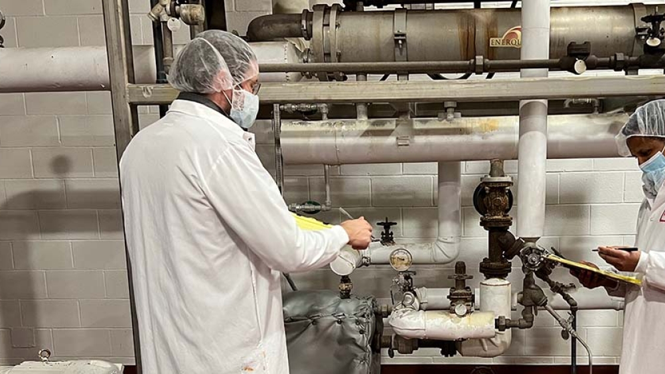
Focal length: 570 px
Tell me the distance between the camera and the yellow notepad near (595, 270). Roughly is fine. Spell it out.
one hundred fifty-nine centimetres

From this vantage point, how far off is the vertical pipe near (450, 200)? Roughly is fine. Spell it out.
two hundred fifteen centimetres

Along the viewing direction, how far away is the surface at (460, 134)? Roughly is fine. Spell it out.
one hundred eighty-nine centimetres

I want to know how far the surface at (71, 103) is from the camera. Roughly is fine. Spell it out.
two hundred thirty-nine centimetres

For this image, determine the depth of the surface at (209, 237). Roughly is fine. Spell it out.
one hundred thirty-three centimetres

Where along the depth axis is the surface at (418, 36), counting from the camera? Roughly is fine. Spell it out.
one hundred eighty-four centimetres

